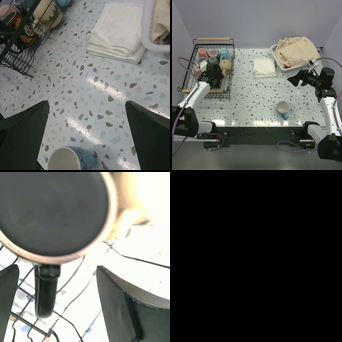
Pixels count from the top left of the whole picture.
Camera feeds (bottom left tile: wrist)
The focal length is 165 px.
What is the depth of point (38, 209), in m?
0.122
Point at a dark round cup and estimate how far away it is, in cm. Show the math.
Position in the image: (48, 196)
Edge pixels: (2, 243), (113, 184)
Apparent size = √((113 - 2)² + (243 - 184)²) = 126 px
Real size ≈ 9.8 cm
Distance from the camera = focal length × real size / apparent size = 165 × 9.8 / 126 = 12.8 cm
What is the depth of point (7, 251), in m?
0.249
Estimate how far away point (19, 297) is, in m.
0.254
